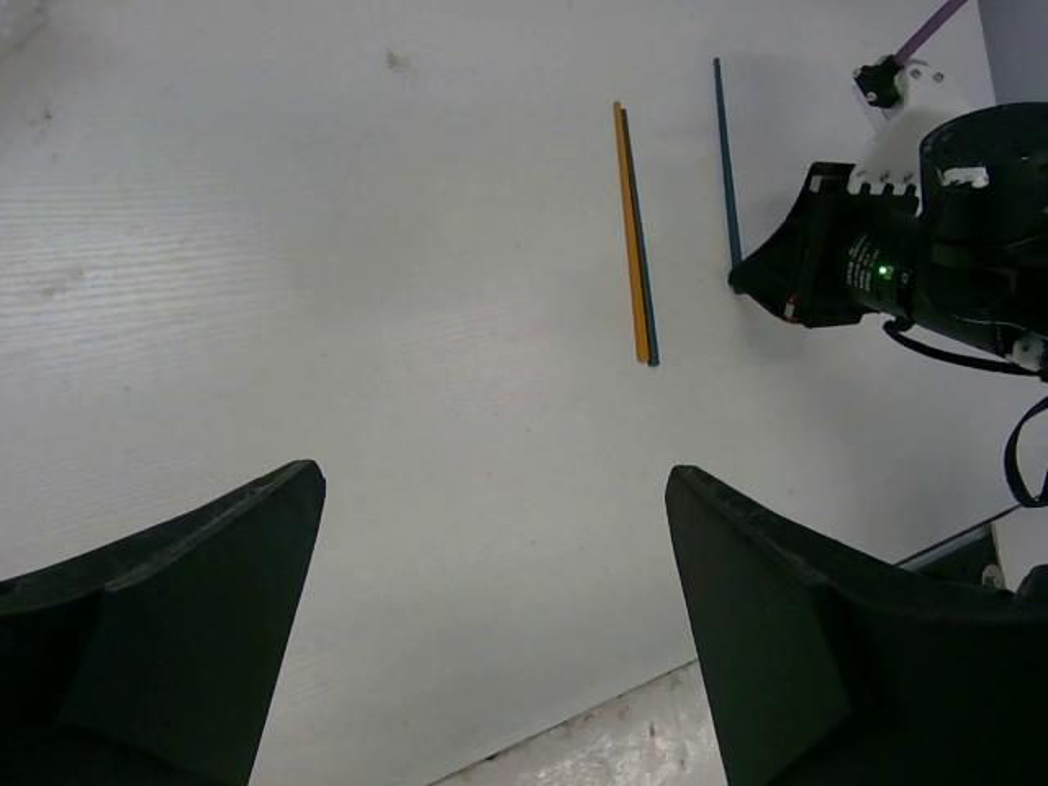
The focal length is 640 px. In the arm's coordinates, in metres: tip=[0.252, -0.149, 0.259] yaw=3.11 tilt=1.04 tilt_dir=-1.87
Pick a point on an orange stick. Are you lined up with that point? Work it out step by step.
Orange stick: pixel (619, 113)
Where the gripper would land if it went straight down: (335, 467)
Gap right in the image ≈ 0.186 m
Gap up in the image ≈ 0.252 m
Image right, in the arm's axes = (cos(yaw), sin(yaw)) = (cos(3.11), sin(3.11)) = (-1.000, 0.032)
Image up, in the arm's axes = (-sin(yaw), cos(yaw)) = (-0.032, -1.000)
Move = gap right × image right + gap up × image up = 0.186 × (-1.000, 0.032) + 0.252 × (-0.032, -1.000) = (-0.194, -0.246) m
New position = tip + move = (0.252, -0.149) + (-0.194, -0.246) = (0.058, -0.395) m
Length of the move = √((-0.194)² + (-0.246)²) = 0.313 m
Lined up (within 0.02 m)? 0.313 ≥ 0.02, so no
